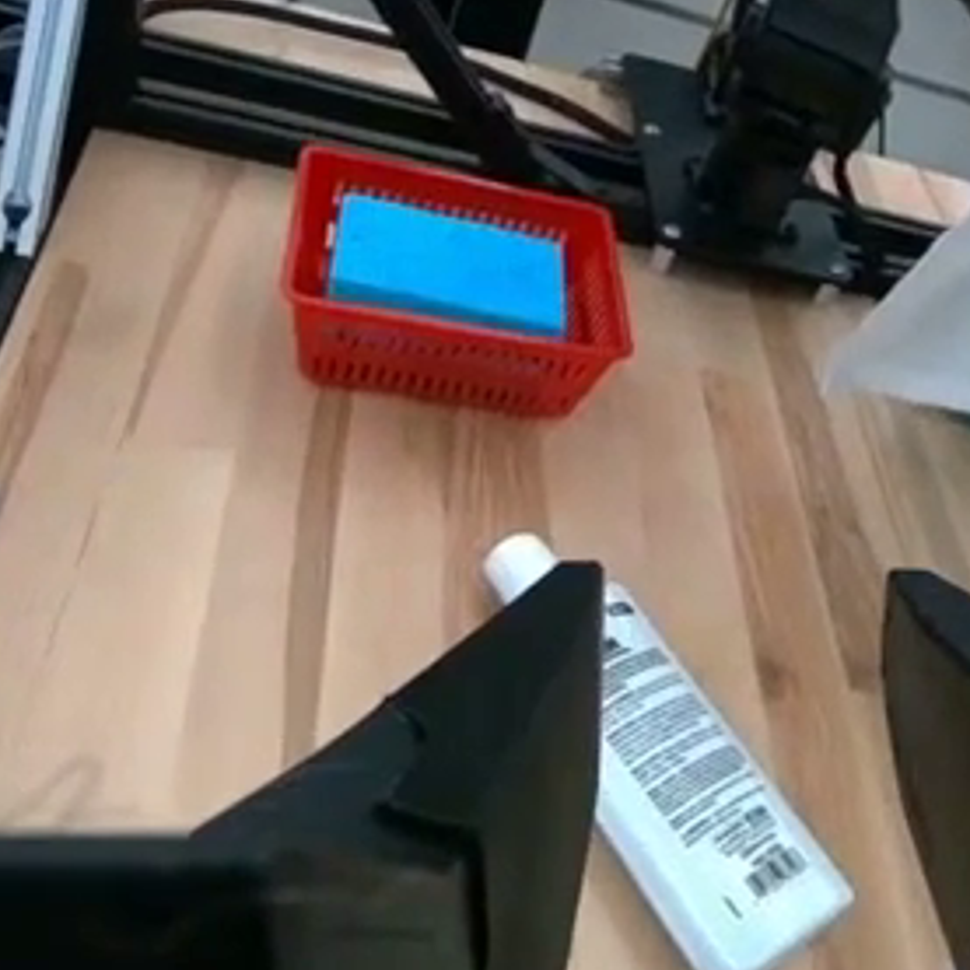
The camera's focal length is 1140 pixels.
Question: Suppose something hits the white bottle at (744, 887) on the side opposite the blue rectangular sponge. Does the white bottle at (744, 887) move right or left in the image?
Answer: left

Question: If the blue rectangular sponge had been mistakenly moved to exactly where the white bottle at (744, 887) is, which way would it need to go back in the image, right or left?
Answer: left

